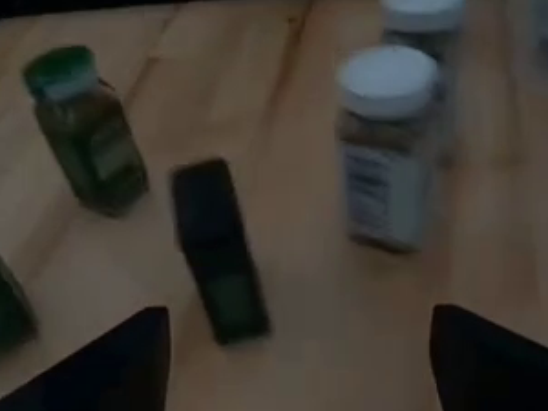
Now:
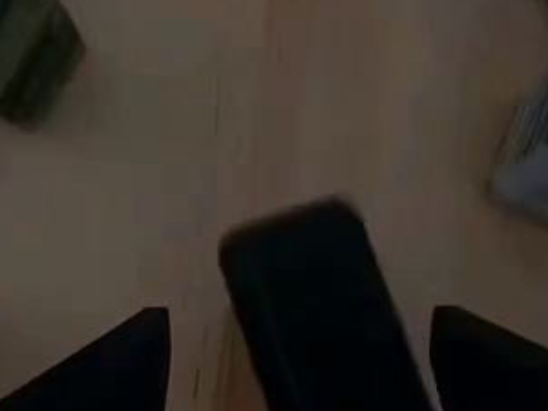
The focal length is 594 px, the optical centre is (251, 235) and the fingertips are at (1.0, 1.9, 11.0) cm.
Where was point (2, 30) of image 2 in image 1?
[112, 150]
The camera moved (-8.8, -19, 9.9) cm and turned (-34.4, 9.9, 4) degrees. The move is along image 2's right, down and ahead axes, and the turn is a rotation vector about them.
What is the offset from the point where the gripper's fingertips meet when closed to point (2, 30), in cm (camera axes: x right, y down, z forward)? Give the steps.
Match in image 1: (112, 150)
Lens distortion: small
Corrected for the turn = (112, 150) rotated by (34.4, -9.9, -4) degrees = (-102, -316)
Disparity in y = -316 - 30 = -346 px
Pixels from centre = -316 - 235 = -551 px
Depth = (focal length * move down - pixels from centre * move ahead) / disparity = (594 * (-19) - (-551) * 9.9) / (-346) = (-11286 - (-5454.9)) / (-346) = -5831.1 / (-346) = 16.9 cm
Right of the camera = (x - centre x) * depth / focal length = (2 - 251) * 16.9 / 594 = -7.1 cm
Down from the camera = (y - centre y) * depth / focal length = (30 - 235) * 16.9 / 594 = -5.8 cm
From the fingertips = (right, down, depth) - fingertips = (-7.1, -5.8, 16.9) - (1.0, 1.9, 11.0) = (-8.1, -7.7, 5.9) cm
Would the fingertips close on that exact spot? no
